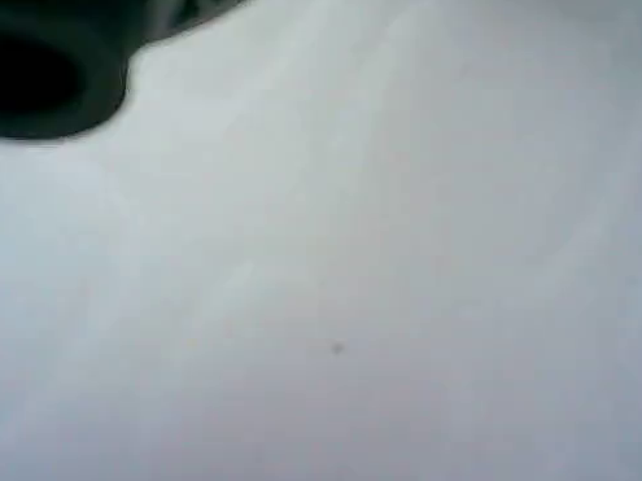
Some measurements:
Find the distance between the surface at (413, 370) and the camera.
26.5 cm
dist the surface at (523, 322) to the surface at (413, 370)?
5.5 cm
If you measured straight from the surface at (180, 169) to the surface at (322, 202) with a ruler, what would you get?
6.3 cm
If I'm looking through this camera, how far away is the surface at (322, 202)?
25.5 cm
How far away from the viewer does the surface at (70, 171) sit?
24.0 cm
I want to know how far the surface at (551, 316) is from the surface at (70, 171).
22.1 cm
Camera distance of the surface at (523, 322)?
27.1 cm
